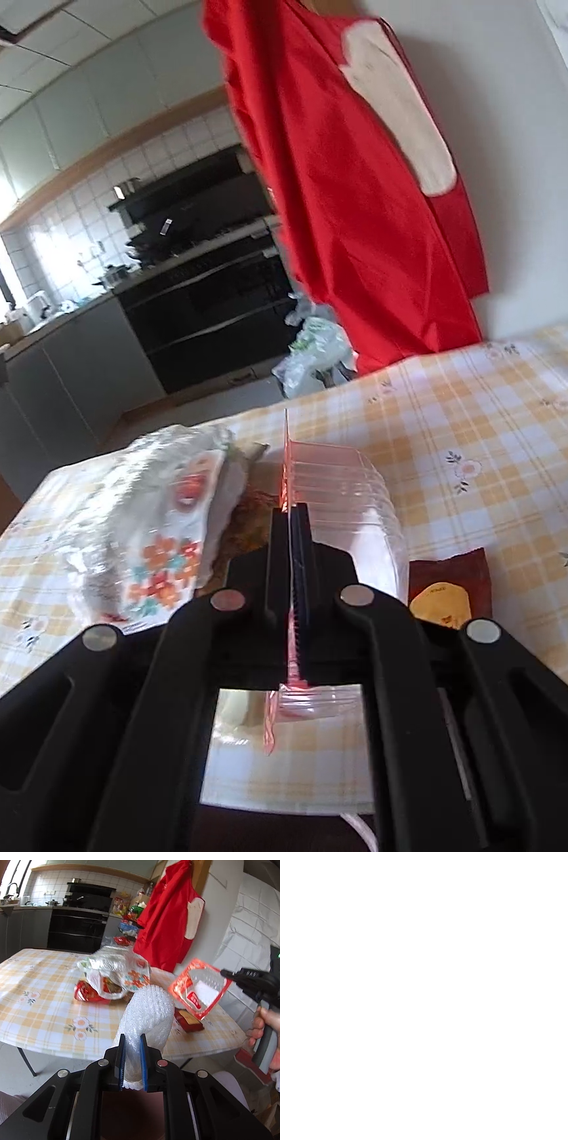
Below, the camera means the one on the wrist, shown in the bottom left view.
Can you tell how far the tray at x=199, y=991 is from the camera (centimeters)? It's 30.0 cm away.
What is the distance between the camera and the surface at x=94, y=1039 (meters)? Depth: 0.257 m.
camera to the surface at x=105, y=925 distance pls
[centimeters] The camera is 173.1 cm from the surface at x=105, y=925.
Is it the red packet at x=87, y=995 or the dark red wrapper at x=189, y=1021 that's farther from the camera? The dark red wrapper is further away.
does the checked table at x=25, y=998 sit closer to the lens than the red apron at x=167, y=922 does Yes
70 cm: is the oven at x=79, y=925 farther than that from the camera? Yes
